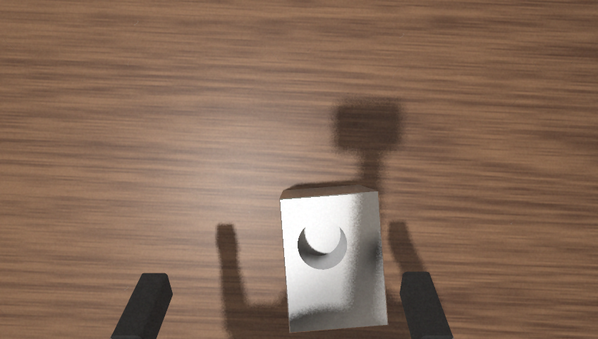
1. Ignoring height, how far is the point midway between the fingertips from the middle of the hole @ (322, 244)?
about 1.9 cm
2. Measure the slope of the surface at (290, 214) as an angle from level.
about 0 degrees
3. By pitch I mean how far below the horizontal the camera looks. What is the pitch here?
about 89 degrees
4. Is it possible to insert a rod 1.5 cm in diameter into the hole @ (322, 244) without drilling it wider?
yep
